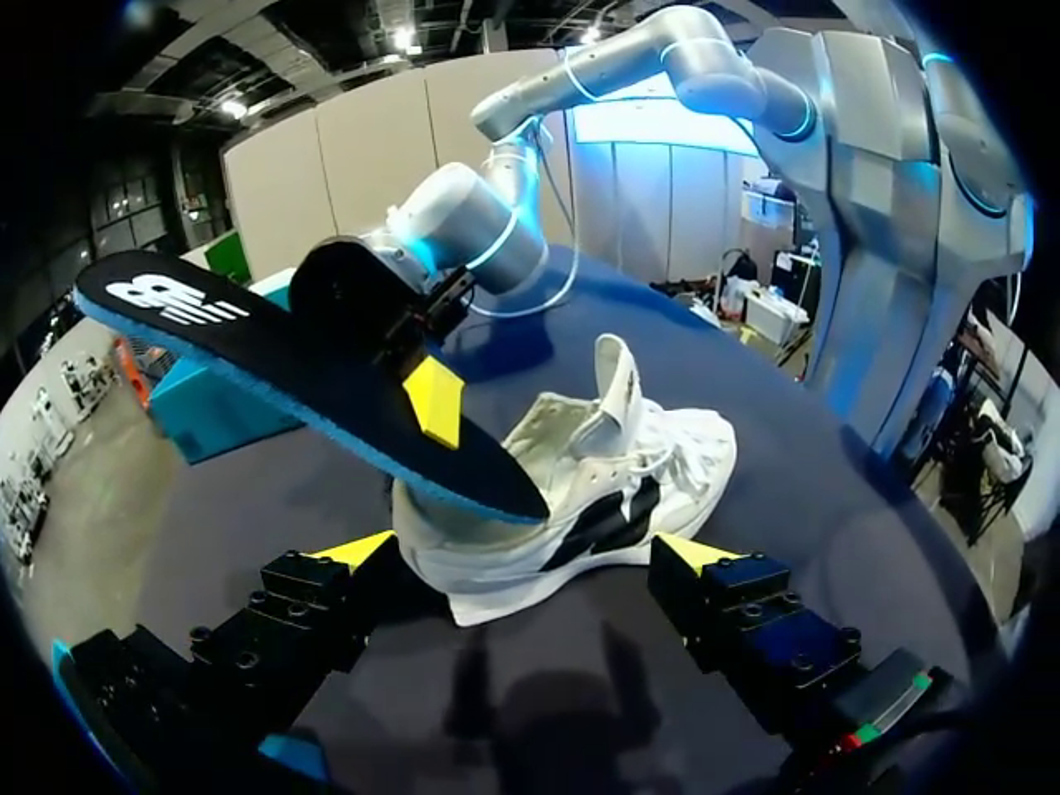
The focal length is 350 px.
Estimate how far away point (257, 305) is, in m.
0.101
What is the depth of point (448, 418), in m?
0.155
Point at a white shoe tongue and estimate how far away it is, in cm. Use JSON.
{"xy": [605, 434], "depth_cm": 17.9}
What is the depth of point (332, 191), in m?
1.758
